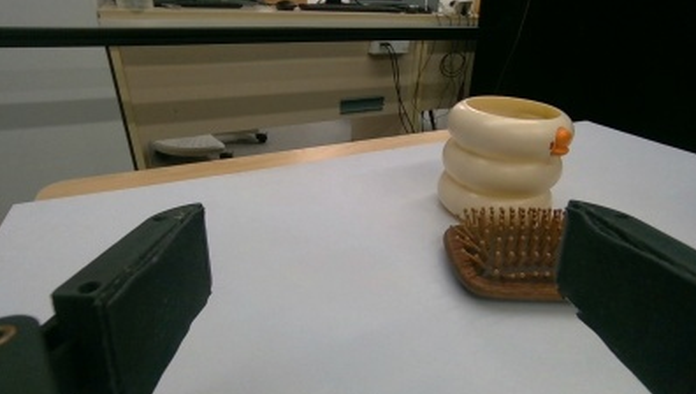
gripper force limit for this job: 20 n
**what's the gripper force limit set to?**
it's set to 20 n.

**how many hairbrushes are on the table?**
there's one hairbrush.

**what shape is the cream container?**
it's round, like a stack of puffy rings with an open top.

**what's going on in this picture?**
a wooden hairbrush and a cream ringed pot sit on a white tabletop between two dark gripper fingers, with another desk and some cables in the background.

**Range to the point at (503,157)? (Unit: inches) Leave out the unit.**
12.0

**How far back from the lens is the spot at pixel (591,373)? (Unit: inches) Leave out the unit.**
8.3

